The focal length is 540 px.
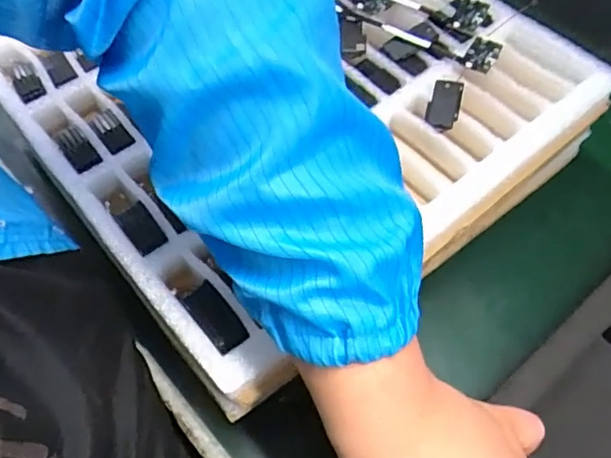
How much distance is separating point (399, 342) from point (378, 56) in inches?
9.87

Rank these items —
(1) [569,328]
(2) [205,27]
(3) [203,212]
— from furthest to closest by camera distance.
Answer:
(1) [569,328] > (3) [203,212] > (2) [205,27]

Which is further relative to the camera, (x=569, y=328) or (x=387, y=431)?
(x=569, y=328)

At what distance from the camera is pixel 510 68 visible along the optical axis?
0.396 m

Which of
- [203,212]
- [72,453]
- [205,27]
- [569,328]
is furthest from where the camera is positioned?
[569,328]

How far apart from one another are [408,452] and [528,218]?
27.8 centimetres

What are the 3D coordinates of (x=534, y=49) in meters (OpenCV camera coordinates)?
(0.170, -0.133, 0.412)

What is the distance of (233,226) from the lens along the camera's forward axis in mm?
209

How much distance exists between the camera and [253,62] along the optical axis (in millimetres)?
190

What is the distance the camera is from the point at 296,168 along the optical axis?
0.205m

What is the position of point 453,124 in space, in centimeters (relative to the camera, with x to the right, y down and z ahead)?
(9.8, -6.9, 36.7)

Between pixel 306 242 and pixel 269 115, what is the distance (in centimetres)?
5.0

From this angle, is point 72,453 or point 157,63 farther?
point 72,453

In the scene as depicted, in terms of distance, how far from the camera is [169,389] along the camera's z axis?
1.213ft

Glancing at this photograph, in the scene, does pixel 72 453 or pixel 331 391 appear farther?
pixel 72 453

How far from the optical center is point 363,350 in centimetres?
21.7

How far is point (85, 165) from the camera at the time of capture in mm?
354

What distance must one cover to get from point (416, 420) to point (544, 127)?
0.228 metres

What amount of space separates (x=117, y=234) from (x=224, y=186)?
0.147m

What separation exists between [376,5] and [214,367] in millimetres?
307

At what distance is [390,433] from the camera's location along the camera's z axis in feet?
0.747

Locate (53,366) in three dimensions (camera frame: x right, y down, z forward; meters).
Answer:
(-0.121, 0.066, 0.255)

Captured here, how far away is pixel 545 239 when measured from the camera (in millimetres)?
447
